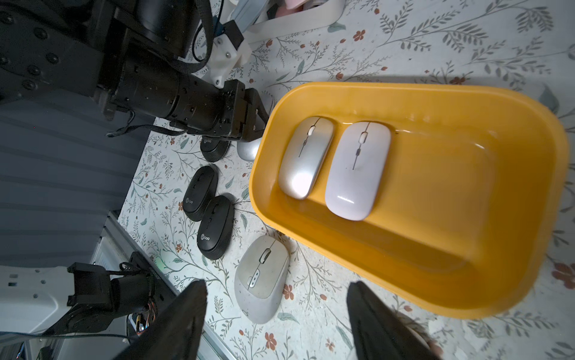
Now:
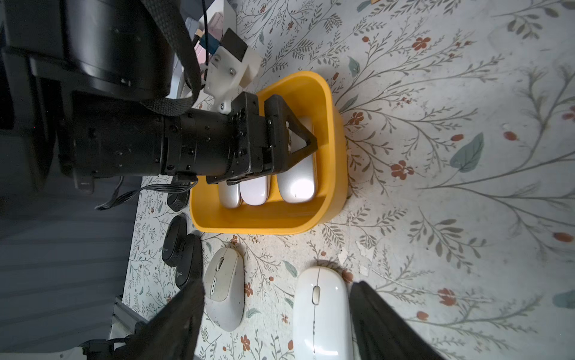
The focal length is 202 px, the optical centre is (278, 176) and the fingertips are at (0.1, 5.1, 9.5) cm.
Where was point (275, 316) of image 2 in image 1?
[318, 337]
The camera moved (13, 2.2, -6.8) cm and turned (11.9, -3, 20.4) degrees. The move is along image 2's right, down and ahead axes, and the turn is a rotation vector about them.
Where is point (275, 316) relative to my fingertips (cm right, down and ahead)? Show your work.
Match in image 1: (318, 337)
Lens distortion: small
Corrected for the turn = (318, 337) rotated by (-11.9, 3, -20.4) degrees = (414, 390)
Shift in x = 414 - 275 = 139 px
Pixels from centre = 414 - 278 = 136 px
Depth = (focal length × move right - pixels from centre × move ahead) / shift = (202 × 13 - 136 × (-6.8)) / 139 = (2626 - (-924.8)) / 139 = 3550.8 / 139 = 25.5 cm
Right of the camera ≈ -0.3 cm
Down from the camera ≈ 16.5 cm
Offset = (right, down, depth) - fingertips = (-0.3, 16.5, 25.5) - (0.1, 5.1, 9.5) = (-0.4, 11.4, 16.0) cm
Between the fingers? no
